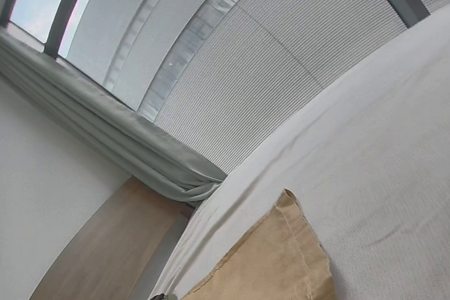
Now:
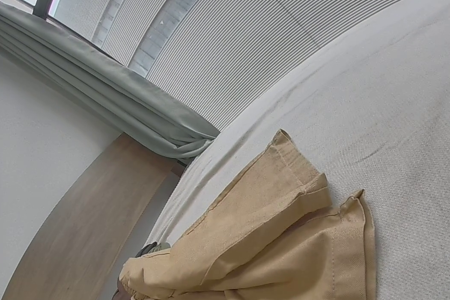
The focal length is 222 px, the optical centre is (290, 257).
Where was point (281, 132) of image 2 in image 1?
[285, 193]
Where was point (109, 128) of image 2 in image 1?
[119, 171]
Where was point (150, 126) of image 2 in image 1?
[158, 171]
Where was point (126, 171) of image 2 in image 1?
[135, 215]
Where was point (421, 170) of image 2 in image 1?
[443, 267]
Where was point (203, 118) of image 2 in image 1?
[210, 162]
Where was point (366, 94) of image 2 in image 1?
[375, 154]
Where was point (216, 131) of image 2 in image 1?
[223, 175]
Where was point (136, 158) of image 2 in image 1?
[145, 202]
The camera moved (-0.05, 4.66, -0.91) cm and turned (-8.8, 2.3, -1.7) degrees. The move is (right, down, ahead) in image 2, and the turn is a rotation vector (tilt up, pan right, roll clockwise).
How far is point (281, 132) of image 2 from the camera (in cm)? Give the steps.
Match in image 1: (285, 193)
Lens distortion: too large to triangulate
Depth ≈ 31.1 cm
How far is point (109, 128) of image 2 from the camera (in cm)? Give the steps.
Match in image 1: (119, 171)
Lens distortion: too large to triangulate
Depth ≈ 97.7 cm
